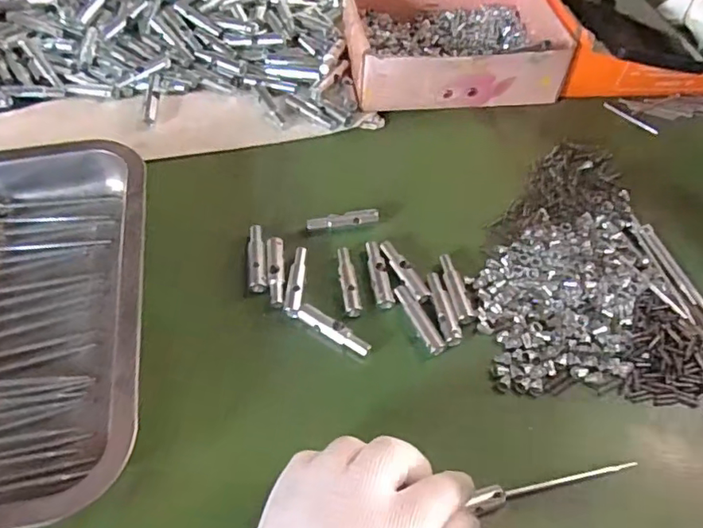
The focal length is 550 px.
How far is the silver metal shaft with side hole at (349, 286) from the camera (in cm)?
36.5
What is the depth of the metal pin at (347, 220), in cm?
39.1
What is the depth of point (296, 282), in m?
0.361
